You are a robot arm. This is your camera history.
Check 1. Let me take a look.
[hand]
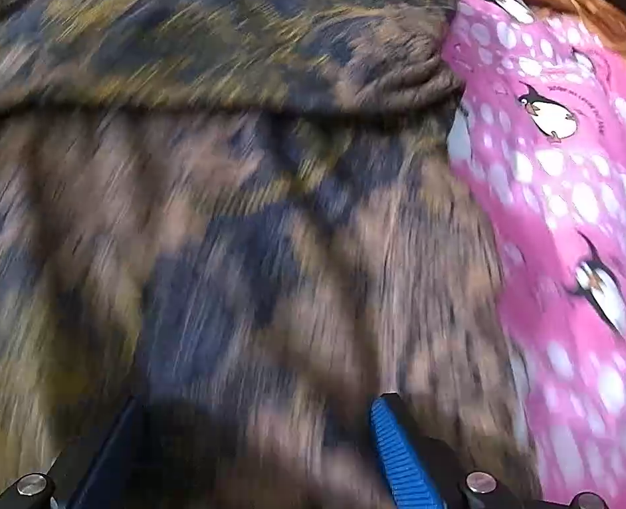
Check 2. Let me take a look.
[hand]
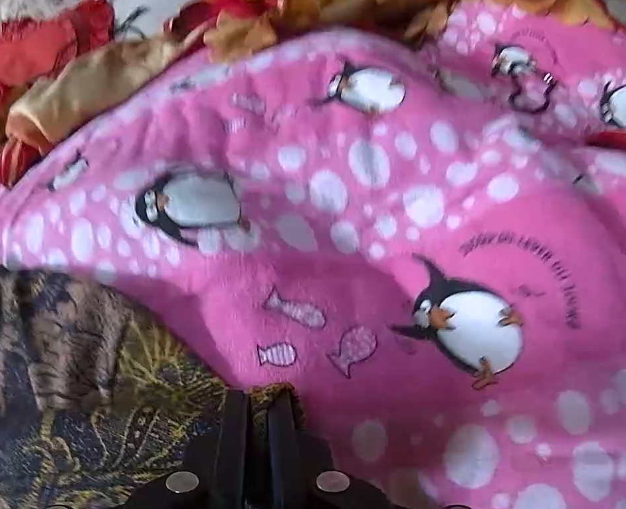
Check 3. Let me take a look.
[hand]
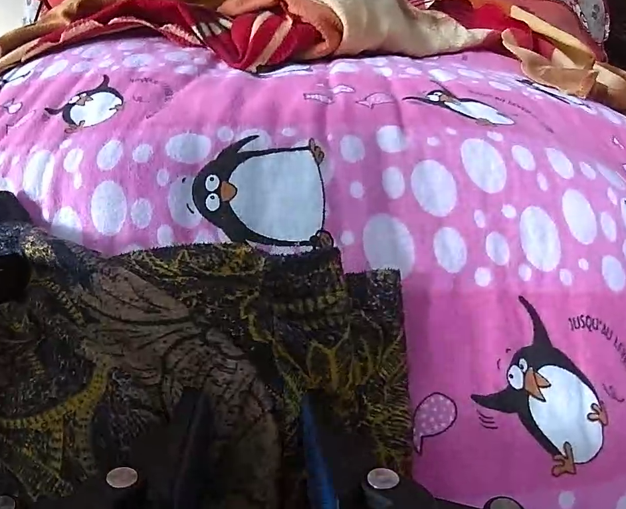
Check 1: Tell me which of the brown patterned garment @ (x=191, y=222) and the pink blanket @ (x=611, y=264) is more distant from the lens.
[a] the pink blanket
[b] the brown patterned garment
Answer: a
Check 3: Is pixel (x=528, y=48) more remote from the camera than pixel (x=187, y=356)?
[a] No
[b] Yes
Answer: b
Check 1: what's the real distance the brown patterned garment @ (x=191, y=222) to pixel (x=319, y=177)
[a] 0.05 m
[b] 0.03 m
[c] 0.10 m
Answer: a
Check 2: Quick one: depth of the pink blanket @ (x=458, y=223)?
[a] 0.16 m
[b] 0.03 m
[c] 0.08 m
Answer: a
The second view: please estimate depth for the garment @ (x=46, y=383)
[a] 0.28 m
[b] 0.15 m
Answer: b
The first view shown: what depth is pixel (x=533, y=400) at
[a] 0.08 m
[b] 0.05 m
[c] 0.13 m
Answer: c
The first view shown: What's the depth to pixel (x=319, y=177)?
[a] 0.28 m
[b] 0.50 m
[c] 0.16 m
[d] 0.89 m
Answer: c
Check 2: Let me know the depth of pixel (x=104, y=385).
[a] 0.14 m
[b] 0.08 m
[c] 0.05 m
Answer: a
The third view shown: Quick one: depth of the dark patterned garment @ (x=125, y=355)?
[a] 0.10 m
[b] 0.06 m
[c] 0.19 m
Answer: a
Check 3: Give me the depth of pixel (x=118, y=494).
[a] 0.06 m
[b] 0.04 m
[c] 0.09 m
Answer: a
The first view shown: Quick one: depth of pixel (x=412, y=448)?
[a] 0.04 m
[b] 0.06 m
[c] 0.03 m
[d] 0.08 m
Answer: d
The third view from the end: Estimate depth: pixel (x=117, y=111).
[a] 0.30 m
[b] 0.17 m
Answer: b
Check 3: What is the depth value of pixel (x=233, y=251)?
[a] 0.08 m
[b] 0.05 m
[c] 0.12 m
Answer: c
